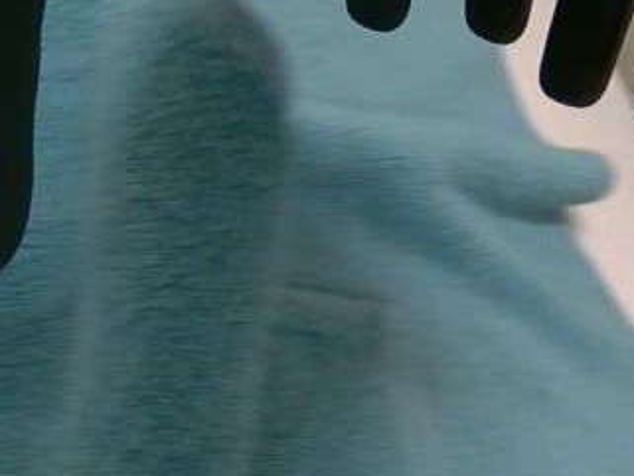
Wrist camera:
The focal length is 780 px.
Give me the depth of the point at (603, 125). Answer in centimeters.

52.7 cm

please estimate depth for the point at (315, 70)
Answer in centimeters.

37.6 cm

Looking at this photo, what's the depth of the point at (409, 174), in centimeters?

35.4 cm

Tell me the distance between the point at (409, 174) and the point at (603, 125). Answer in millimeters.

238 mm

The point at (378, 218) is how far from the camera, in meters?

0.337 m

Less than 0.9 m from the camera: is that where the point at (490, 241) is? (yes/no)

yes

